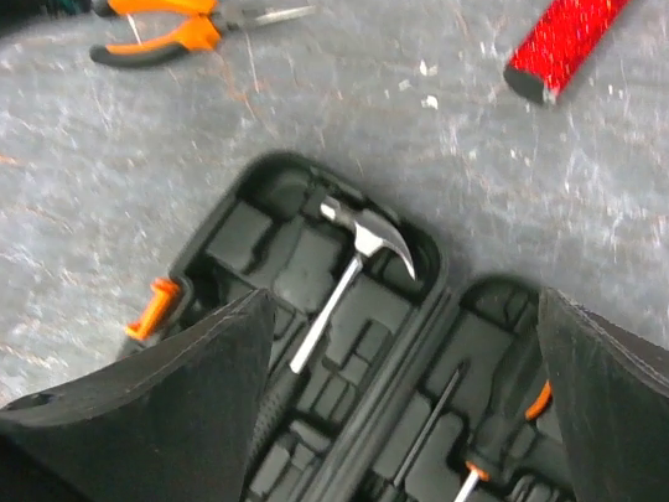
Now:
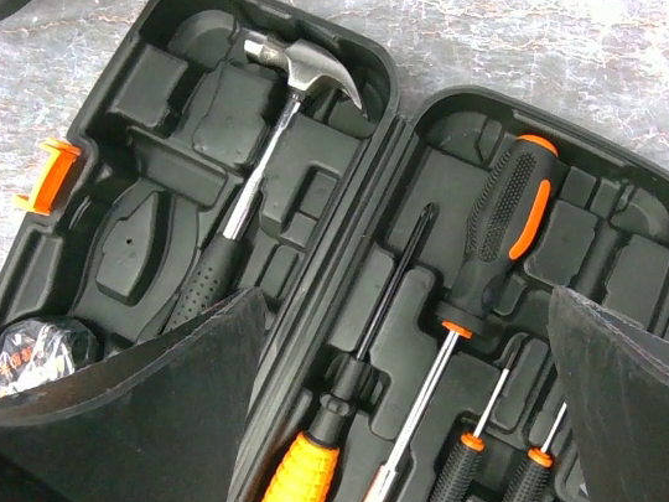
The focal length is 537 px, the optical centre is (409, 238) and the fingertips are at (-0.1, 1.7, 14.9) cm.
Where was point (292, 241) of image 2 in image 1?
[347, 378]
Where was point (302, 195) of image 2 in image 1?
[359, 341]
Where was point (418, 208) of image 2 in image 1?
[453, 361]
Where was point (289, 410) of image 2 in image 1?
out of view
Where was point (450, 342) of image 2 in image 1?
[471, 479]
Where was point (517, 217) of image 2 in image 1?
[533, 388]
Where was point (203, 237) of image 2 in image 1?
[272, 363]
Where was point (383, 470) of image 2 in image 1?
out of view
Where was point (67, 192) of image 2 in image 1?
[165, 320]
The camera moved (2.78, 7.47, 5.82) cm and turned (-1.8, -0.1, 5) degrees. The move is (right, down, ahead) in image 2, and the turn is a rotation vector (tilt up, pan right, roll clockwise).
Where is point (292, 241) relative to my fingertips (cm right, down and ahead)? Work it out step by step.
Match in image 1: (347, 378)
Lens distortion: small
With the camera's turn undone = (347, 378) rotated by (1.8, 0.1, -5) degrees = (360, 365)
Shift in y = 365 - 241 = 124 px
Pixels from centre = 365 - 238 = 127 px
Depth = (focal length * move down - pixels from centre * move ahead) / shift = (537 * 7.47 - 127 * 5.82) / 124 = (4011.39 - 739.14) / 124 = 3272.25 / 124 = 26.4 cm
Right of the camera = (x - centre x) * depth / focal length = (292 - 409) * 26.4 / 537 = -5.8 cm
Down from the camera = (y - centre y) * depth / focal length = (241 - 238) * 26.4 / 537 = 0.1 cm
From the fingertips = (right, down, depth) - fingertips = (-5.8, 0.1, 26.4) - (-0.1, 1.7, 14.9) = (-5.7, -1.6, 11.5) cm
Is that point where the fingertips would close? no
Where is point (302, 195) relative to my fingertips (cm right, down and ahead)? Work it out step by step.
Match in image 1: (359, 341)
Lens distortion: small
With the camera's turn undone = (359, 341) rotated by (1.8, 0.1, -5) degrees = (369, 328)
Shift in y = 328 - 195 = 133 px
Pixels from centre = 328 - 238 = 90 px
Depth = (focal length * move down - pixels from centre * move ahead) / shift = (537 * 7.47 - 90 * 5.82) / 133 = (4011.39 - 523.8) / 133 = 3487.59 / 133 = 26.2 cm
Right of the camera = (x - centre x) * depth / focal length = (302 - 409) * 26.2 / 537 = -5.2 cm
Down from the camera = (y - centre y) * depth / focal length = (195 - 238) * 26.2 / 537 = -2.1 cm
From the fingertips = (right, down, depth) - fingertips = (-5.2, -2.1, 26.2) - (-0.1, 1.7, 14.9) = (-5.1, -3.8, 11.3) cm
Is that point where the fingertips would close? no
